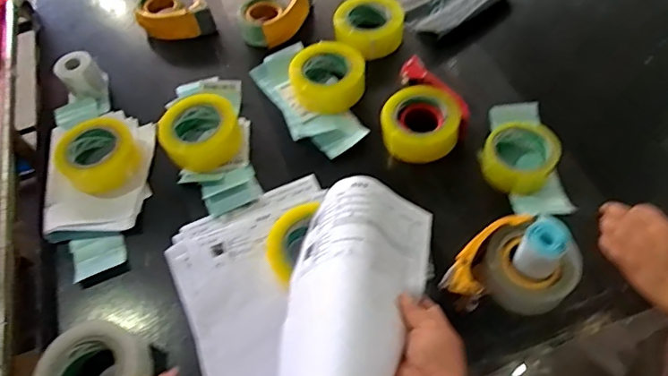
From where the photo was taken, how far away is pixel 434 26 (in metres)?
0.992

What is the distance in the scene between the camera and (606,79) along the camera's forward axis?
2.977ft

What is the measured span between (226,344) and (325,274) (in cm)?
20.5

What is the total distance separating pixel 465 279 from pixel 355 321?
0.184 metres

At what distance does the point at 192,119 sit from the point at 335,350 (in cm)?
51.3

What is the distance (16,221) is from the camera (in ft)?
2.459

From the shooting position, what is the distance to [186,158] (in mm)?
823

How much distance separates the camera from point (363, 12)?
3.226ft

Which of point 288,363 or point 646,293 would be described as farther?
point 646,293

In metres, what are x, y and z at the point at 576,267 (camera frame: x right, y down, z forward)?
(0.307, 0.100, 0.640)

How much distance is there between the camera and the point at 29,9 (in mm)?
1024

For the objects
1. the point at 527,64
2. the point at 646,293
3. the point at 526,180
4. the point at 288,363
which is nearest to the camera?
the point at 288,363

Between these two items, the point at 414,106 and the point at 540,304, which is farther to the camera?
the point at 414,106

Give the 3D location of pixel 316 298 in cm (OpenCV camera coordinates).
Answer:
(-1.9, 12.1, 55.4)

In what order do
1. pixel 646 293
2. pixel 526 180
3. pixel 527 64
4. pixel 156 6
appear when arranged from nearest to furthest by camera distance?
pixel 646 293 → pixel 526 180 → pixel 527 64 → pixel 156 6

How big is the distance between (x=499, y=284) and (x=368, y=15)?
0.572 m

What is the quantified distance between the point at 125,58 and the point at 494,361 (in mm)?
882

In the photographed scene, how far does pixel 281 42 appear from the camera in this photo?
1.003 metres

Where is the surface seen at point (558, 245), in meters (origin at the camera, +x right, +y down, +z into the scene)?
(0.268, 0.069, 0.604)

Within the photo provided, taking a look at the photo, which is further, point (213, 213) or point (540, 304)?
point (213, 213)

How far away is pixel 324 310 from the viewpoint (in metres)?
0.543

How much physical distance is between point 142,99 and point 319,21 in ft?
1.313

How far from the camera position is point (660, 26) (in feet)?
3.113
